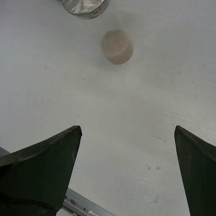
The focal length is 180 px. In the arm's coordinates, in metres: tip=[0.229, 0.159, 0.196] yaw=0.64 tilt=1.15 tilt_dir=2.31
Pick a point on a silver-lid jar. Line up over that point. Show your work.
Silver-lid jar: at (87, 7)
Spot straight below the gripper: (153, 143)
Error right in the picture: about -0.061 m
Error up in the picture: about 0.160 m
Picture right, in the arm's axes = (cos(yaw), sin(yaw)) = (cos(0.64), sin(0.64)) = (0.802, 0.597)
Picture up, in the arm's axes = (-sin(yaw), cos(yaw)) = (-0.597, 0.802)
Move = error right * picture right + error up * picture up = -0.061 * (0.802, 0.597) + 0.160 * (-0.597, 0.802) = (-0.144, 0.092) m
Goal = tip + move = (0.229, 0.159) + (-0.144, 0.092) = (0.085, 0.251) m
Length of the move = sqrt((-0.144)^2 + 0.092^2) = 0.171 m
Already lined up (within 0.02 m)? 0.171 >= 0.02, so no
